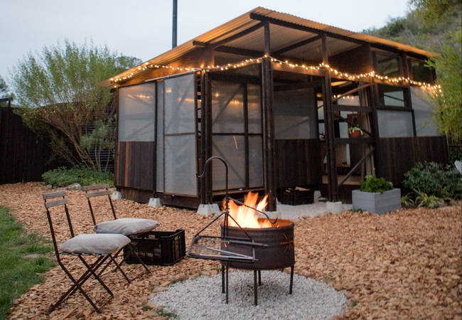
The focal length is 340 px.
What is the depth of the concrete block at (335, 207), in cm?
669.1
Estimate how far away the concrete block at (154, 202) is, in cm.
771.5
